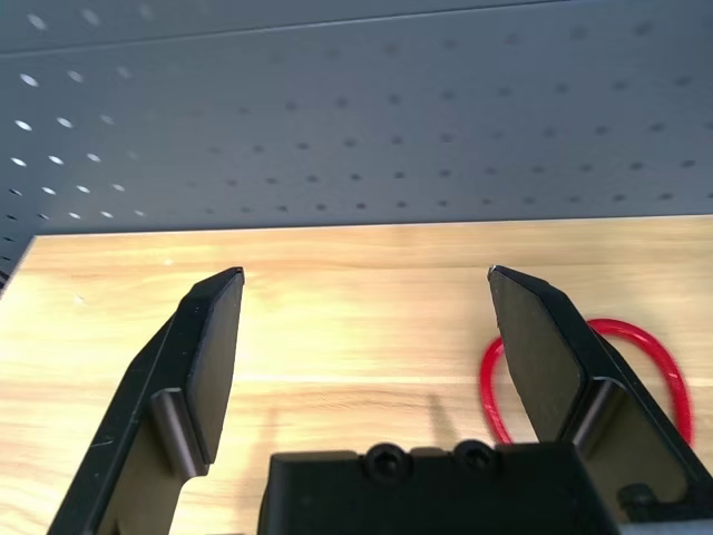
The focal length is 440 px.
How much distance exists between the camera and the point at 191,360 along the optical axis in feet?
0.274

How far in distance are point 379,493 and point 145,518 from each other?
0.136ft

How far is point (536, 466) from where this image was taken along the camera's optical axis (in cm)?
6.1

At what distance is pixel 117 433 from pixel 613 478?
88 millimetres

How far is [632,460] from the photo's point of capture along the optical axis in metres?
0.076

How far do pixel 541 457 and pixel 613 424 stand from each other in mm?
29

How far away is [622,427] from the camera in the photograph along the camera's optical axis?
7.9 centimetres

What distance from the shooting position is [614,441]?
81mm

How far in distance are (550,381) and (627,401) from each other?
18 mm

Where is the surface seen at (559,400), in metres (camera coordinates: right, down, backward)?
(0.042, 0.027, -0.091)

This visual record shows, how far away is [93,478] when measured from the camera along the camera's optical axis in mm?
63

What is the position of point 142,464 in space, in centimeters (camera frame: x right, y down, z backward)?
(-3.5, 3.2, -7.1)

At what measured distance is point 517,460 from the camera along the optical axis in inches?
2.42

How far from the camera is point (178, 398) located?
0.256 ft

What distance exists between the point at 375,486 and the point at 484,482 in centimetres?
1.5

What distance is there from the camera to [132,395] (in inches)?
3.00

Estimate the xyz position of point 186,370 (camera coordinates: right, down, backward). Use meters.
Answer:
(-0.031, 0.019, -0.081)
